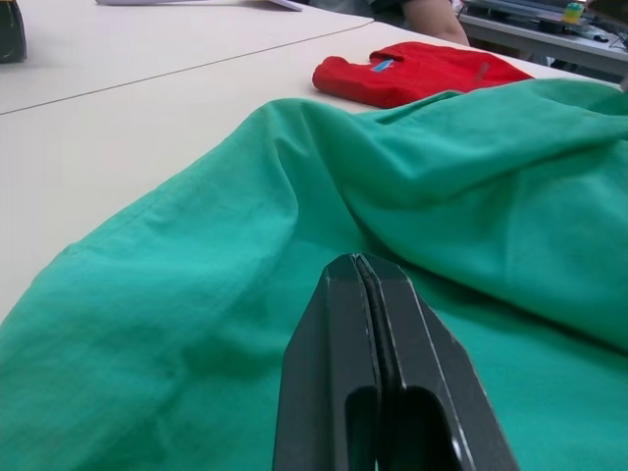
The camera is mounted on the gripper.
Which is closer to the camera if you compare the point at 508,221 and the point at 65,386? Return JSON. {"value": "point at 65,386"}
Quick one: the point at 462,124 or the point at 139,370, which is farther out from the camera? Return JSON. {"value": "point at 462,124"}
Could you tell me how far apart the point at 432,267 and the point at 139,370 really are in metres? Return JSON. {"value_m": 0.099}
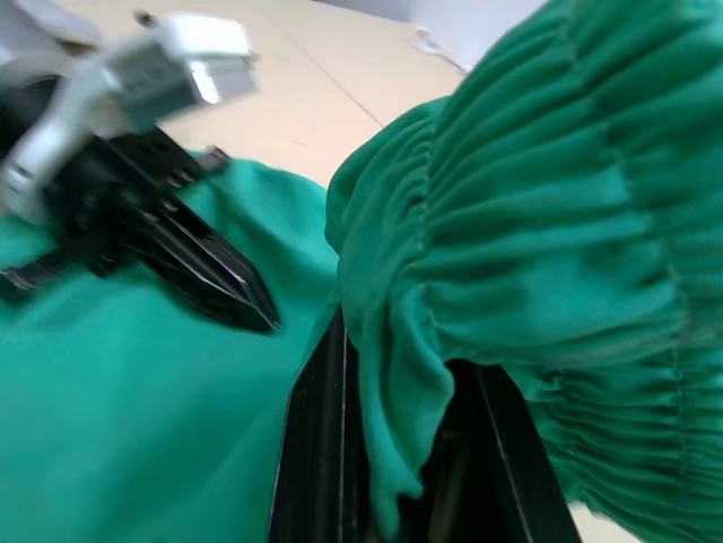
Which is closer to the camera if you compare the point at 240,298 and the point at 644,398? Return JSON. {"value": "point at 644,398"}
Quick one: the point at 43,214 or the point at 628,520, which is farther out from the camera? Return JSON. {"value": "point at 43,214"}
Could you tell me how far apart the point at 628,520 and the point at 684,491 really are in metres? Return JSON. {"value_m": 0.016}
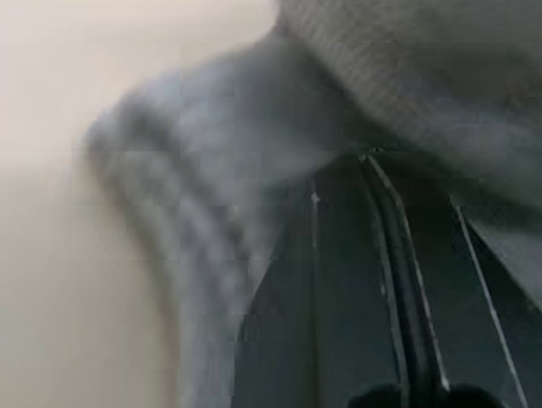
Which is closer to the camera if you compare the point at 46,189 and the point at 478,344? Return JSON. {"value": "point at 478,344"}
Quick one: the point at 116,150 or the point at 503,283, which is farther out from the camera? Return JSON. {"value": "point at 116,150"}
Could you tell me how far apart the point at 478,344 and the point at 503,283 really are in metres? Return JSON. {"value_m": 0.009}
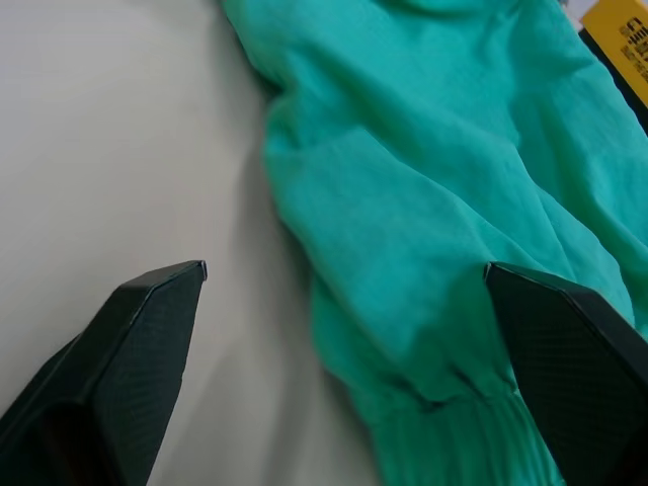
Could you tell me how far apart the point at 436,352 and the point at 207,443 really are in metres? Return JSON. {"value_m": 0.067}
